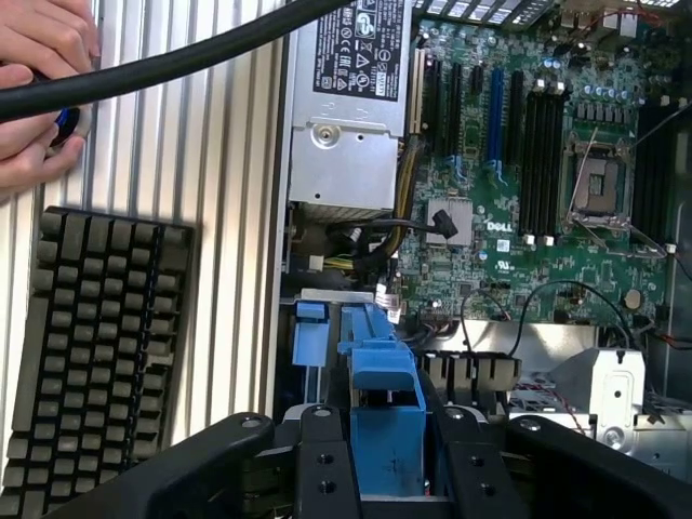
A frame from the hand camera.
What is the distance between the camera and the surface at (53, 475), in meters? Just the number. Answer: 0.362
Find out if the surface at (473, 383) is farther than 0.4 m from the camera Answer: No.
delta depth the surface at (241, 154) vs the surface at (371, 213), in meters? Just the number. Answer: 0.128
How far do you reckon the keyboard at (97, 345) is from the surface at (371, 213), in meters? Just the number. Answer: 0.263
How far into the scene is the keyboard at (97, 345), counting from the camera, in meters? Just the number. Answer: 0.360
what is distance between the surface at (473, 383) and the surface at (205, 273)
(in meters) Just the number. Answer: 0.258
